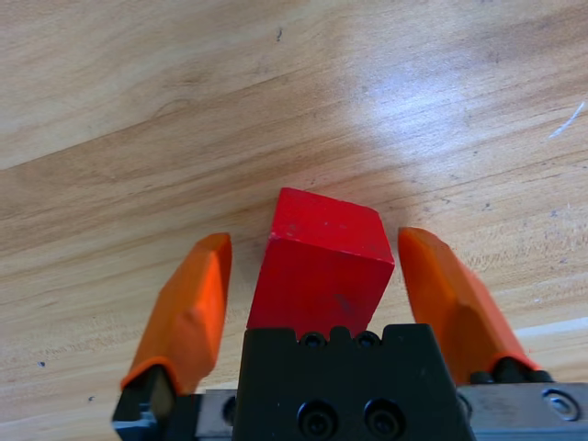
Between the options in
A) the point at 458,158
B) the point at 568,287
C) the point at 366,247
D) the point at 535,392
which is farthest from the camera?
the point at 568,287

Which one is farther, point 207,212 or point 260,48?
point 207,212

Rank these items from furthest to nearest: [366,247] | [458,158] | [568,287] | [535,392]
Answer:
[568,287], [458,158], [366,247], [535,392]

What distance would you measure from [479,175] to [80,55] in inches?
5.99

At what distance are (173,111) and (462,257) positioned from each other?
13.2cm

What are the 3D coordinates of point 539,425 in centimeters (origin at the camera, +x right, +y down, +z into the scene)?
(4.6, 3.8, 6.6)

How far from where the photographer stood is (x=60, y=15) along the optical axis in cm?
12.0

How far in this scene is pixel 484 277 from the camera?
159 millimetres

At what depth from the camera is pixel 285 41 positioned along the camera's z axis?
12.1cm

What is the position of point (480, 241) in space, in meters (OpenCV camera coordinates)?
(0.078, 0.008, 0.150)

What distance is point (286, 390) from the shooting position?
6.7 cm

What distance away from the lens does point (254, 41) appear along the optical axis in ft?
0.397

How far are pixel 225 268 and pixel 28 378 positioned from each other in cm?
16.4

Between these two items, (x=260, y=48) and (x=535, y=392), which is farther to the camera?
(x=260, y=48)

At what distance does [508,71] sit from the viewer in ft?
0.397

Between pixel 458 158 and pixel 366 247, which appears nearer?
pixel 366 247

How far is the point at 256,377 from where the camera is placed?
0.070m

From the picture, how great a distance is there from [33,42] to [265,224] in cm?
10.5

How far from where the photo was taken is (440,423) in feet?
0.200

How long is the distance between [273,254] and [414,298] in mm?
56

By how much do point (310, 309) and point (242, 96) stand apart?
3.08 inches

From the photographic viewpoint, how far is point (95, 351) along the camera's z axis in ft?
0.631

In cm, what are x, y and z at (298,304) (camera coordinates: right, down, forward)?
(0.2, 2.6, 11.7)
